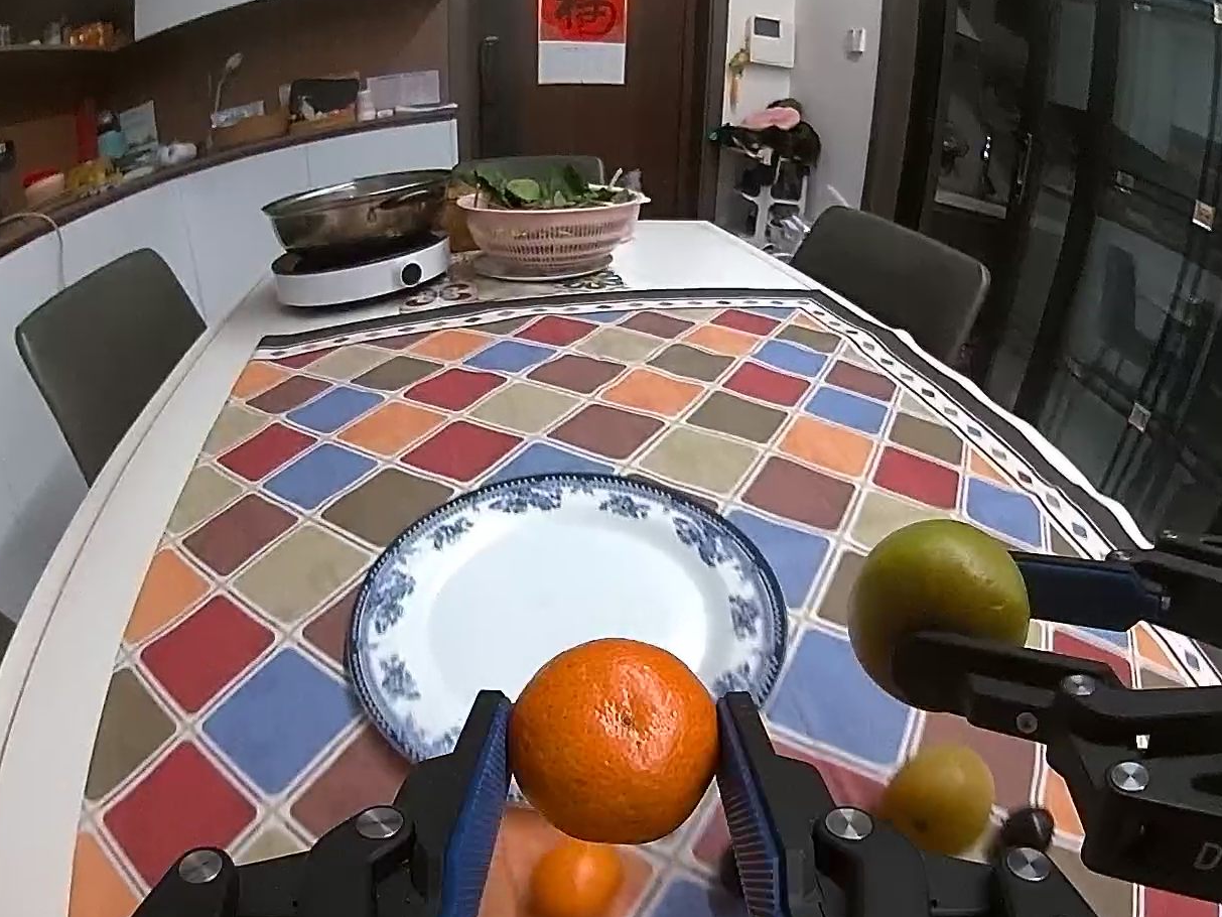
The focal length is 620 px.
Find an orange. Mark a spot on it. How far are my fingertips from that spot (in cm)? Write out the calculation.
Where the fingertips would meet: at (611, 712), depth ≈ 13.1 cm
Orange: at (616, 741), depth ≈ 9.7 cm
Forward = object depth - fingertip depth = 9.7 - 13.1 = -3.4 cm
Right of the fingertips ≈ 0.1 cm
Down from the fingertips ≈ -0.4 cm
Distance = sqrt(forward^2 + right^2 + down^2) = sqrt((-3.4)^2 + 0.1^2 + (-0.4)^2) = 3.4 cm
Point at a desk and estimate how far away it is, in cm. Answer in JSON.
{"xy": [147, 431], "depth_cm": 47.4}
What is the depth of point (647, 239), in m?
0.97
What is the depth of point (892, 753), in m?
0.26
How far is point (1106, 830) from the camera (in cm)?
7.0
